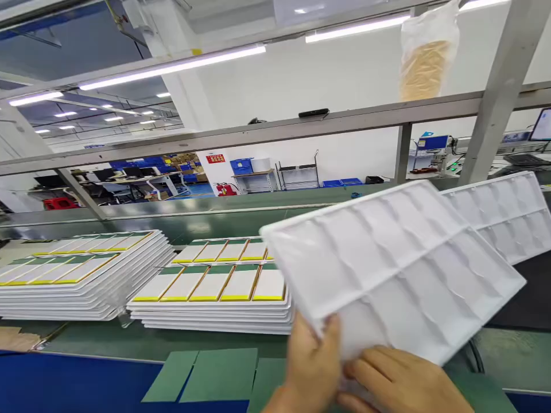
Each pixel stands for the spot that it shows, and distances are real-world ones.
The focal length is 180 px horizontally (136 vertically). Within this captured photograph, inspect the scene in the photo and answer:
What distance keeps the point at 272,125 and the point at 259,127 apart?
0.038m

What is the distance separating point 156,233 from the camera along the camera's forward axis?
72.0 centimetres

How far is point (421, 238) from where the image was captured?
275 millimetres

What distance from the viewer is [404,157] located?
866 millimetres

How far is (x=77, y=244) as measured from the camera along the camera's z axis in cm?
73.2

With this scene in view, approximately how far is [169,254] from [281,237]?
2.341 ft

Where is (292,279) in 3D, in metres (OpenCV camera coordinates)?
(0.019, 0.107, 0.199)

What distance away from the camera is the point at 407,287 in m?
0.229

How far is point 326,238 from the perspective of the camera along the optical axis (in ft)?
0.738

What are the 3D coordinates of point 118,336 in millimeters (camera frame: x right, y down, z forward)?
(-438, 485, 547)

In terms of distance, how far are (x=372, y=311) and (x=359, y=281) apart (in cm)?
4.7

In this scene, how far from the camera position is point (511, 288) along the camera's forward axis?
0.267 meters

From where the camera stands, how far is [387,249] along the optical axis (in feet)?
0.808

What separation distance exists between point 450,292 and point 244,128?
641 mm

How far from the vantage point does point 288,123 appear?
501mm

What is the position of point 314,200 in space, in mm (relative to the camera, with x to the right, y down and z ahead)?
(388, -76, 1741)
